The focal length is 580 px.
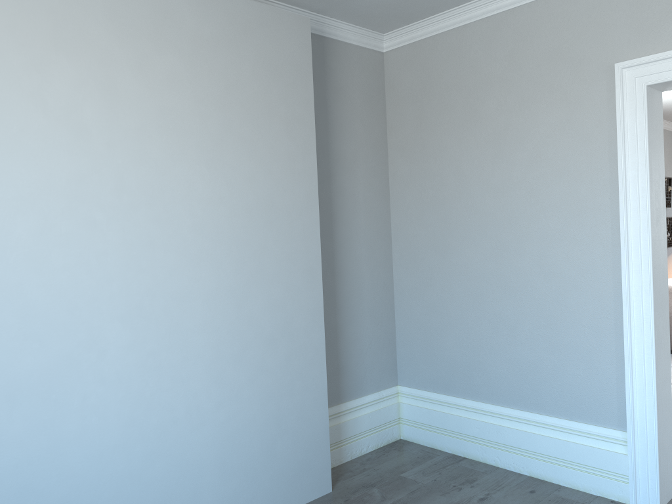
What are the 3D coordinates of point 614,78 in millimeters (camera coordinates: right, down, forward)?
(1393, -849, 2910)

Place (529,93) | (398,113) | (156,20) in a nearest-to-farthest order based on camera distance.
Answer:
(156,20)
(529,93)
(398,113)

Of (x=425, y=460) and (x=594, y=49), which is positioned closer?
(x=594, y=49)

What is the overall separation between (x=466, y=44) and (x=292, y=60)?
1138 millimetres

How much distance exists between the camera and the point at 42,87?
222 centimetres

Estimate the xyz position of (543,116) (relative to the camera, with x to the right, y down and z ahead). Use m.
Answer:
(1.14, -0.72, 3.19)

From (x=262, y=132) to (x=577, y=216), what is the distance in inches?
67.1

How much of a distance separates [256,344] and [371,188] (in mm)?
1467

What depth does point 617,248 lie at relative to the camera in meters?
2.94

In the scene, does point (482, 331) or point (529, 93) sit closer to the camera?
point (529, 93)

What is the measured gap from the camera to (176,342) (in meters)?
2.59

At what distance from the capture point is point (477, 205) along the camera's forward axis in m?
3.52

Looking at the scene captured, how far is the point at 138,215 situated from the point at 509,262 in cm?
207

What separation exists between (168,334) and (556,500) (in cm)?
214

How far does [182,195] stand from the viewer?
262 cm

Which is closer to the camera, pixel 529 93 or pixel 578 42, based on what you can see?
pixel 578 42

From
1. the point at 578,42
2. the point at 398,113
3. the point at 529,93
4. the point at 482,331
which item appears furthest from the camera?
the point at 398,113

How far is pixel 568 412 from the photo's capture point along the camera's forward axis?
10.4ft

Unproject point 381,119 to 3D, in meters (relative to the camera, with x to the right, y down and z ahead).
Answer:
(0.31, -0.88, 3.97)

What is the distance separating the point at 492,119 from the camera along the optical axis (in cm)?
341

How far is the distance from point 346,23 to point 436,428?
8.65ft

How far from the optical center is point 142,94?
2491 mm

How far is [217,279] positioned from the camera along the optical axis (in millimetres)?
2735
